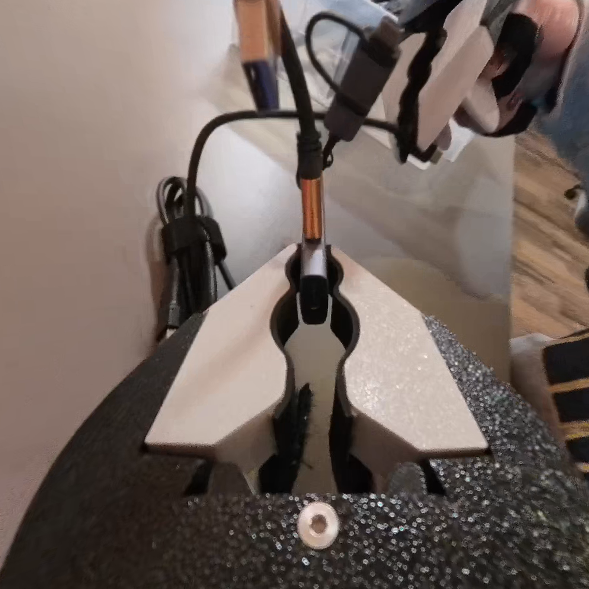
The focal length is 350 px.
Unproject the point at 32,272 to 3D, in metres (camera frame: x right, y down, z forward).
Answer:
(-0.126, -0.012, 0.176)

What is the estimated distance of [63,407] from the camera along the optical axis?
149 mm

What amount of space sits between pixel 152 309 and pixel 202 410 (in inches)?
4.94

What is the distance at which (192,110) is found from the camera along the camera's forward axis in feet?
0.964

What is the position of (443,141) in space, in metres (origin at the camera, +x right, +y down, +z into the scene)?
(0.098, -0.101, 0.218)

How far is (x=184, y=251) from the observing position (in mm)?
192

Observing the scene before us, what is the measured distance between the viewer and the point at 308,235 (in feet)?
0.380

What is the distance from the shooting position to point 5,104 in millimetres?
233

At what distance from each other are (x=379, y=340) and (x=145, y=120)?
0.267m

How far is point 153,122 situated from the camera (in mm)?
269

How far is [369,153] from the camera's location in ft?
1.137

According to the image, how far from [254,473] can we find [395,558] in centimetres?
11.7

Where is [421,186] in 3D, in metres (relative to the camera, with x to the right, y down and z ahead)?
(0.131, -0.111, 0.343)

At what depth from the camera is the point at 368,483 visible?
0.546 ft

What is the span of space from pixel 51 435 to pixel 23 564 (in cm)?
10.7

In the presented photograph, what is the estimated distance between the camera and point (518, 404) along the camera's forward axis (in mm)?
70

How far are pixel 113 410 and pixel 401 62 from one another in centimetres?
23.5

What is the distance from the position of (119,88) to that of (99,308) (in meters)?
0.205
